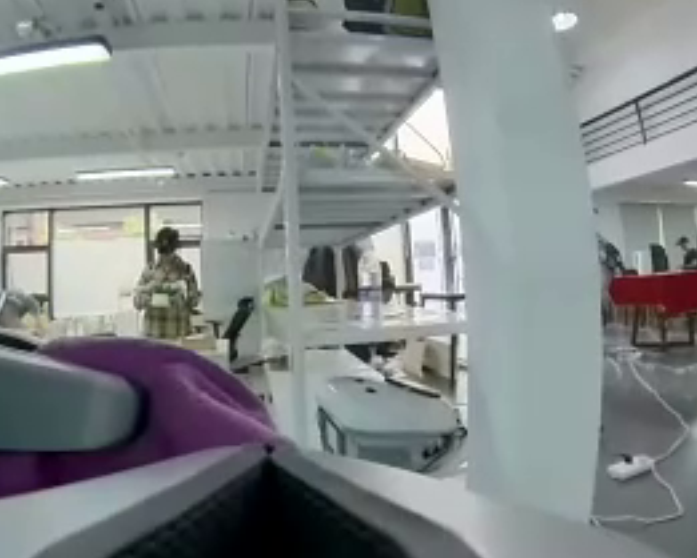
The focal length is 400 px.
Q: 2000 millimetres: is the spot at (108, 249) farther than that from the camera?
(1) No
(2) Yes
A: (2) Yes
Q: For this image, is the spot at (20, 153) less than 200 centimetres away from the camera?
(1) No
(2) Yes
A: (1) No
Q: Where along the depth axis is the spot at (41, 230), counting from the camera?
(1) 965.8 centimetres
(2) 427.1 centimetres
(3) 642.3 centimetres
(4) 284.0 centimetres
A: (2) 427.1 centimetres
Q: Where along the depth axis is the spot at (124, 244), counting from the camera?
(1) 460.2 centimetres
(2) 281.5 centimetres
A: (1) 460.2 centimetres
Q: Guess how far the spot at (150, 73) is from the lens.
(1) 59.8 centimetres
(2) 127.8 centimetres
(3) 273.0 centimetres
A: (3) 273.0 centimetres
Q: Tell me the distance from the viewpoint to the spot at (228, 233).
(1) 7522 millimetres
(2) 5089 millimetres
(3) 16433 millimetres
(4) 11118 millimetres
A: (2) 5089 millimetres
